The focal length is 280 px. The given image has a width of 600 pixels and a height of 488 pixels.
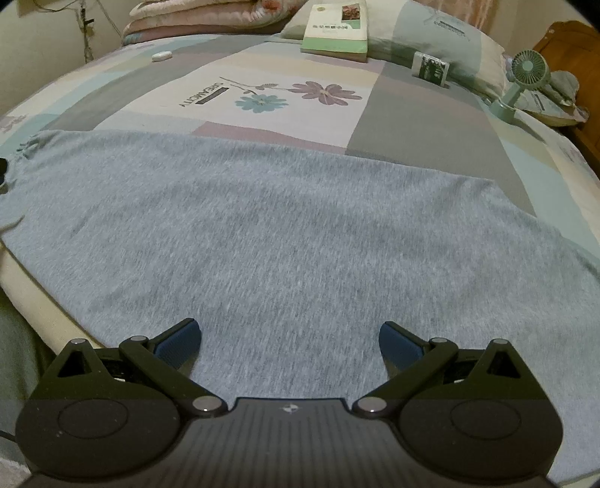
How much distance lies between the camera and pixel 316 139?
0.278 metres

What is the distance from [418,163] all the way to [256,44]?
0.646 metres

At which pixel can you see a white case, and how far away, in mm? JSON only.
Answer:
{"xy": [161, 56], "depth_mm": 524}

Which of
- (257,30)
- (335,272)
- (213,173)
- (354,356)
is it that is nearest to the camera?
(354,356)

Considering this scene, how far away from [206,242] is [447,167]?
0.261m

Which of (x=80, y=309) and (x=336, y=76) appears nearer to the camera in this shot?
(x=80, y=309)

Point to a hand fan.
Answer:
[525, 78]

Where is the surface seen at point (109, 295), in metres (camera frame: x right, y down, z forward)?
(-0.117, 0.024, 0.150)

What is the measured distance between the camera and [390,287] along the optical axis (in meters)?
0.162

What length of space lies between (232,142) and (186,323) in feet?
0.613

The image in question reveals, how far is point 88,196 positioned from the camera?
0.673 feet

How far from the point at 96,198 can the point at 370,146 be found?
27.8 cm

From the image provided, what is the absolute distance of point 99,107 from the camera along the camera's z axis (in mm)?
351

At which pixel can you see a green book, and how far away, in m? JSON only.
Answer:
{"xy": [335, 32], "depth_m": 0.538}

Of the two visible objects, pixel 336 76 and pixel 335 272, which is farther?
pixel 336 76

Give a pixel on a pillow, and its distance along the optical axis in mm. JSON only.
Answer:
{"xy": [443, 41], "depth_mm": 478}

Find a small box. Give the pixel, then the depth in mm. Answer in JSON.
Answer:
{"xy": [431, 69], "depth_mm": 465}

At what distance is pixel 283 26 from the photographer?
2.390 feet

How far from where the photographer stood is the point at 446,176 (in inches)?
8.94

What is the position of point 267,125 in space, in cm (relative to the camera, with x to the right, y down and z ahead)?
(-2.7, -15.2, 29.4)

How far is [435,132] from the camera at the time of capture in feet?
1.040

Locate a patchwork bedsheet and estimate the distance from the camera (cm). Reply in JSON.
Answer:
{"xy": [419, 124], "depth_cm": 32.8}

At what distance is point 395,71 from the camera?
50.8cm
